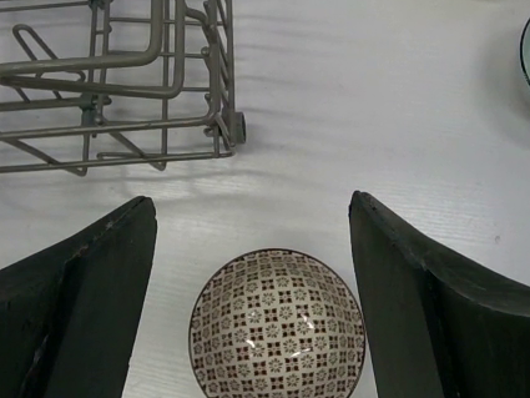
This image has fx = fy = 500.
Do you see a brown-patterned bowl anywhere? Write 1 for yes and 0 for no.
Answer:
1
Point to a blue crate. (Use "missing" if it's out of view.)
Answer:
missing
